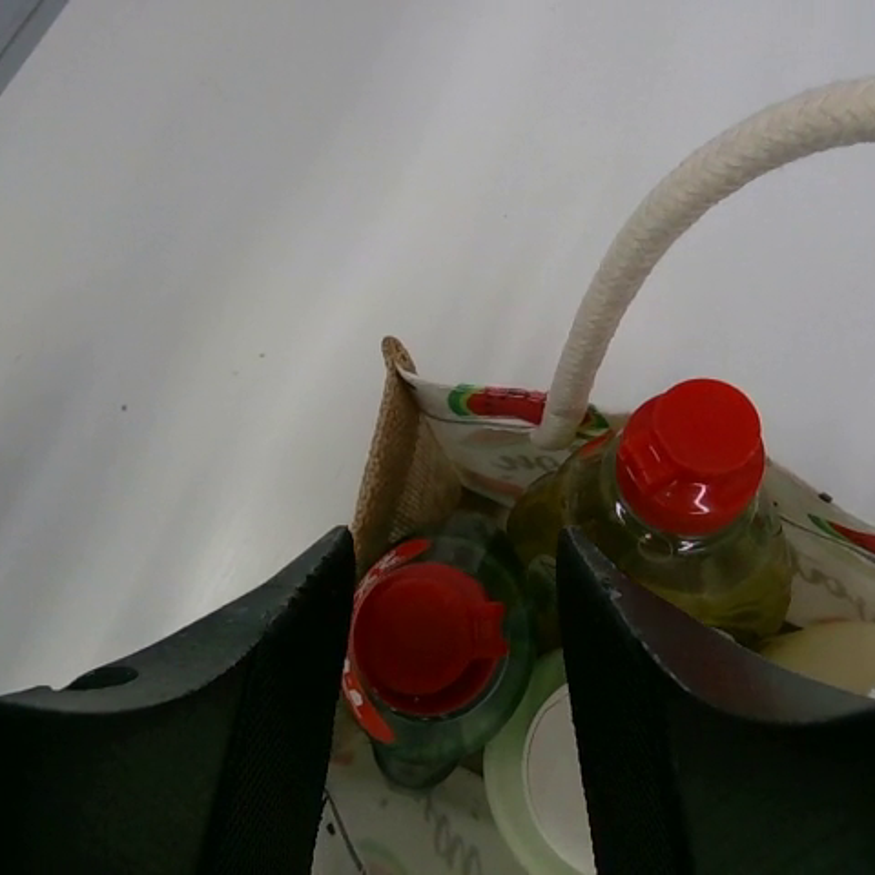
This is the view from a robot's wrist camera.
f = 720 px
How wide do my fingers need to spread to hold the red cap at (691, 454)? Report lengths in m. 0.028
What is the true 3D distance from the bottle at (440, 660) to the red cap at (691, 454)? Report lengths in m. 0.061
